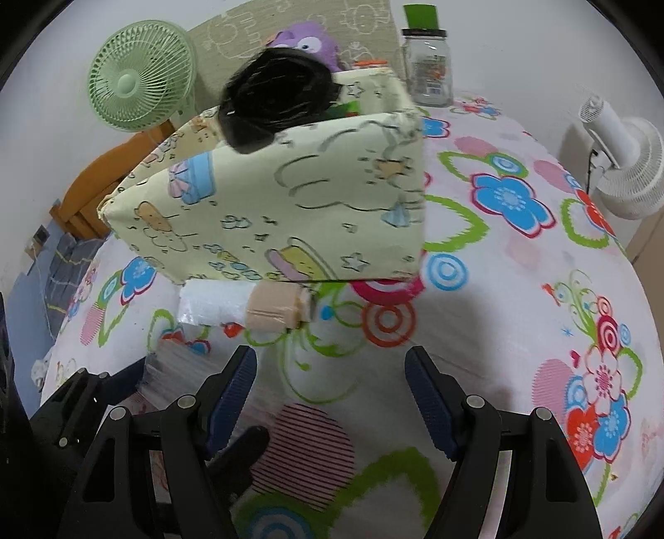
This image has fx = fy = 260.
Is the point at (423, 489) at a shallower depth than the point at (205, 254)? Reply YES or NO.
YES
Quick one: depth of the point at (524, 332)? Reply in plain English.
The camera is 0.110 metres from the point at (524, 332).
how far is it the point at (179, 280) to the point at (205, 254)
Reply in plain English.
I'd say 0.060 metres.
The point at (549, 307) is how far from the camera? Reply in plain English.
The point at (549, 307) sits about 0.113 metres away.
